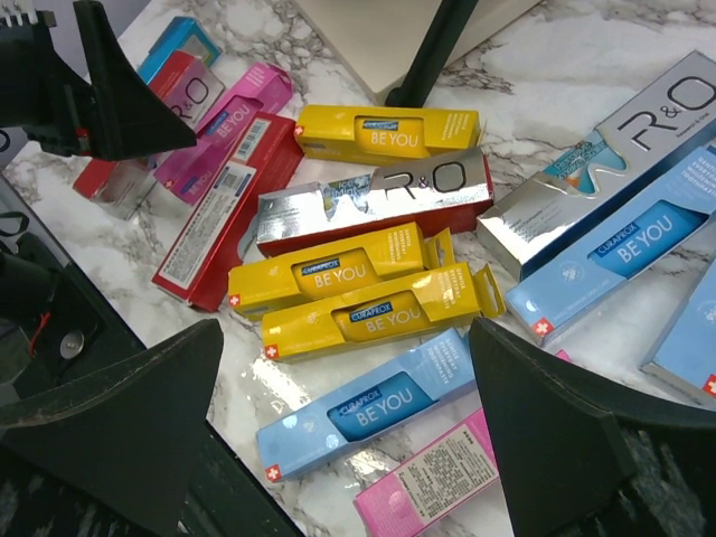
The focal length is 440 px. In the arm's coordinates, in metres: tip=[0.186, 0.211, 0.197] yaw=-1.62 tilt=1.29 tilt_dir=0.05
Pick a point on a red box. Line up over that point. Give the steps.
Red box: pixel (262, 161)
Going straight down, the gripper lands at: (428, 390)
Gap right in the picture ≈ -0.131 m
Gap up in the picture ≈ 0.201 m
Picture right, in the arm's axes = (cos(yaw), sin(yaw)) = (cos(-1.62), sin(-1.62)) = (-0.049, -0.999)
Picture up, in the arm's axes = (-sin(yaw), cos(yaw)) = (0.999, -0.049)
Move = gap right · picture right + gap up · picture up = -0.131 · (-0.049, -0.999) + 0.201 · (0.999, -0.049) = (0.207, 0.121) m
New position = tip + move = (0.186, 0.211) + (0.207, 0.121) = (0.393, 0.332) m
Distance to move = √(0.207² + 0.121²) = 0.240 m
Lined up to begin with (within 0.02 m)? 0.240 ≥ 0.02, so no
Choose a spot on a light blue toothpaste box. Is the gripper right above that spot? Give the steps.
Light blue toothpaste box: pixel (682, 360)
Going straight down, the gripper lands at: (428, 390)
Gap right in the picture ≈ 0.143 m
Gap up in the picture ≈ 0.008 m
Picture right, in the arm's axes = (cos(yaw), sin(yaw)) = (cos(-1.62), sin(-1.62)) = (-0.049, -0.999)
Picture up, in the arm's axes = (-sin(yaw), cos(yaw)) = (0.999, -0.049)
Move = gap right · picture right + gap up · picture up = 0.143 · (-0.049, -0.999) + 0.008 · (0.999, -0.049) = (0.001, -0.143) m
New position = tip + move = (0.186, 0.211) + (0.001, -0.143) = (0.187, 0.068) m
Distance to move = √(0.001² + (-0.143)²) = 0.143 m
Lined up (within 0.02 m)? 0.143 ≥ 0.02, so no
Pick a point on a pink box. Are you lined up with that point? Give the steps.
Pink box: pixel (264, 90)
Going straight down, the gripper lands at: (428, 390)
Gap right in the picture ≈ -0.144 m
Gap up in the picture ≈ 0.297 m
Picture right, in the arm's axes = (cos(yaw), sin(yaw)) = (cos(-1.62), sin(-1.62)) = (-0.049, -0.999)
Picture up, in the arm's axes = (-sin(yaw), cos(yaw)) = (0.999, -0.049)
Move = gap right · picture right + gap up · picture up = -0.144 · (-0.049, -0.999) + 0.297 · (0.999, -0.049) = (0.304, 0.129) m
New position = tip + move = (0.186, 0.211) + (0.304, 0.129) = (0.490, 0.340) m
Distance to move = √(0.304² + 0.129²) = 0.330 m
Lined up (within 0.02 m)? 0.330 ≥ 0.02, so no
